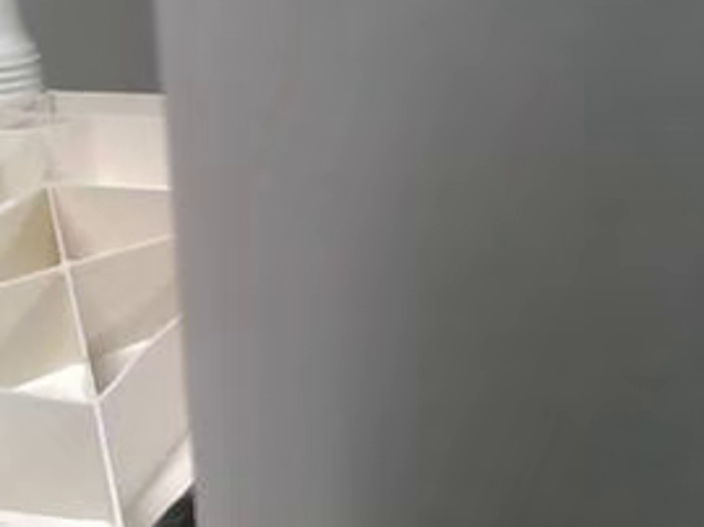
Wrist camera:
distance from camera to the spot at <376, 212>?
Options: 1.2in | 2.0in | 3.5in
2.0in

does the camera sit more than 4in from the spot at <629, 272>
Options: Yes | No
No

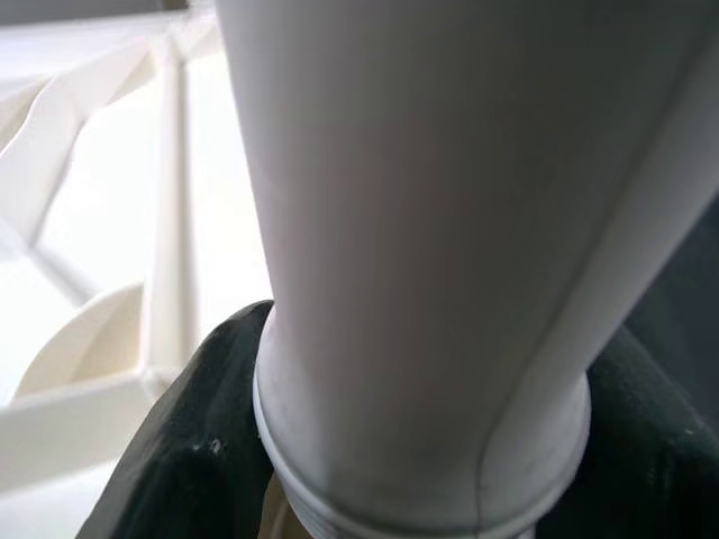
distance from camera to the spot at <606, 407>?
Options: 1.3in | 4.2in | 2.3in | 0.7in
2.3in

does the camera sit more than 2.6in from the spot at <689, 151>
Options: No | Yes
No

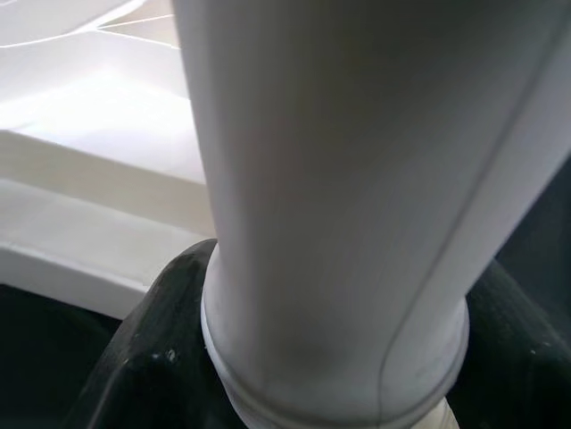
distance from camera to the spot at <458, 372>?
Options: 2.4in | 1.3in | 4.2in
2.4in

does the camera sit more than 5in from the spot at <251, 155>
Options: Yes | No
No

